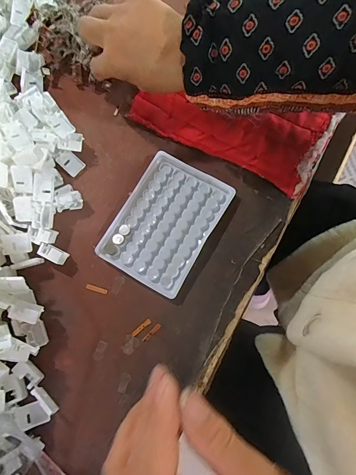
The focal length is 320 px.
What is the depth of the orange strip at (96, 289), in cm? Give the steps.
Endpoints: (85, 286), (107, 293)
Physical span: about 2.3 cm
Span in the image = sqrt((107 - 85)^2 + (293 - 286)^2) = 23 px
Depth = focal length * physical span / span in the image = 320 * 2.3 / 23 = 32.0 cm
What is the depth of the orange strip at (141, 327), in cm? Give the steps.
Endpoints: (131, 336), (150, 319)
Physical span: about 2.4 cm
Span in the image = sqrt((150 - 131)^2 + (336 - 319)^2) = 25 px
Depth = focal length * physical span / span in the image = 320 * 2.4 / 25 = 30.7 cm
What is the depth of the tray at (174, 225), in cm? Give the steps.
Endpoints: (195, 168), (132, 278)
Physical span: about 13.1 cm
Span in the image = sqrt((195 - 132)^2 + (278 - 168)^2) = 127 px
Depth = focal length * physical span / span in the image = 320 * 13.1 / 127 = 33.0 cm
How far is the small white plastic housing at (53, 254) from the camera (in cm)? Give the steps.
Endpoints: (39, 246), (66, 260)
Physical span: about 3.1 cm
Span in the image = sqrt((66 - 39)^2 + (260 - 246)^2) = 30 px
Depth = focal length * physical span / span in the image = 320 * 3.1 / 30 = 33.1 cm
